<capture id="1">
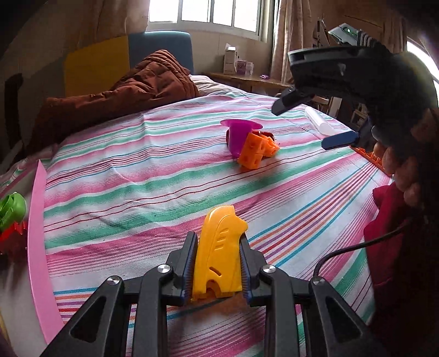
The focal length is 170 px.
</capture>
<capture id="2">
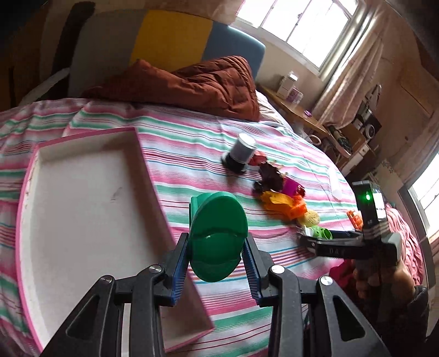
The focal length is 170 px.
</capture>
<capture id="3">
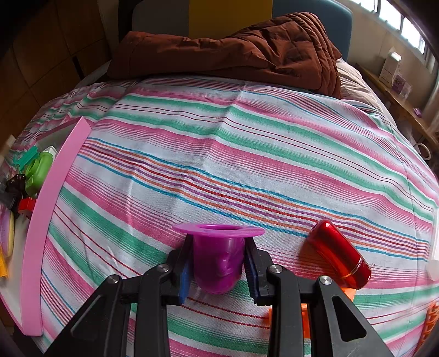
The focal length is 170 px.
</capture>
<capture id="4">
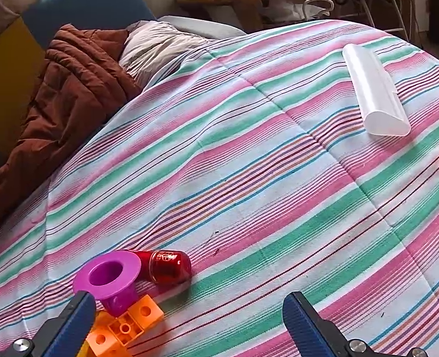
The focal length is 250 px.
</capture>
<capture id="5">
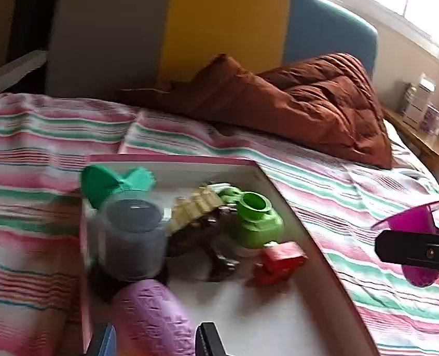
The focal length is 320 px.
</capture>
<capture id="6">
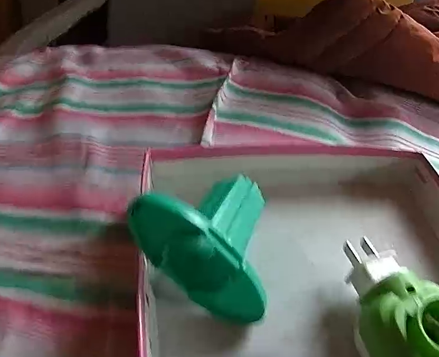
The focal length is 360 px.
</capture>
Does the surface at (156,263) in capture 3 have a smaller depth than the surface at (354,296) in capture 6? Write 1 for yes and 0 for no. 1
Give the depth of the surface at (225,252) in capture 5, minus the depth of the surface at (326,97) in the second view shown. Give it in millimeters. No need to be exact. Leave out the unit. -971
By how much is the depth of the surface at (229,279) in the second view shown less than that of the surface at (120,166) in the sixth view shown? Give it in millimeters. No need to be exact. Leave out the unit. 65
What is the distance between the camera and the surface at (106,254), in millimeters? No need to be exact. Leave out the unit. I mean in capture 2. 144
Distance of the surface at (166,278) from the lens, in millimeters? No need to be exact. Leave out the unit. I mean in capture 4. 166
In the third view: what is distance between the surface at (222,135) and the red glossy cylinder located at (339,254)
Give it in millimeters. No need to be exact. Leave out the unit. 155
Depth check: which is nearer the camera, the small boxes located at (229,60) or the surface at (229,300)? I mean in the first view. surface at (229,300)
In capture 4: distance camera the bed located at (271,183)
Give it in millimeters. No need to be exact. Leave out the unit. 209
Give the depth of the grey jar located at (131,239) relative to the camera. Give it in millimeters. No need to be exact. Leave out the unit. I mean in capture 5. 173
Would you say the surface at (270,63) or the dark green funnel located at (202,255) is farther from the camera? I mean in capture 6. surface at (270,63)
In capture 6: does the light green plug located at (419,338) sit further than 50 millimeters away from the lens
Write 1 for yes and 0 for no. 1
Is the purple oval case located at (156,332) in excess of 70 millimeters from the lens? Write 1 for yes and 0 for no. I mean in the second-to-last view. 1
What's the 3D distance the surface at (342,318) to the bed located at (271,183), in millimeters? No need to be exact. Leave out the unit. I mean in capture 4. 122
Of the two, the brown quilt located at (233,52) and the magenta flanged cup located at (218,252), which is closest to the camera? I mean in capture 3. magenta flanged cup
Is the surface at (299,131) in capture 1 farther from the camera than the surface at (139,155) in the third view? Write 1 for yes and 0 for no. 1
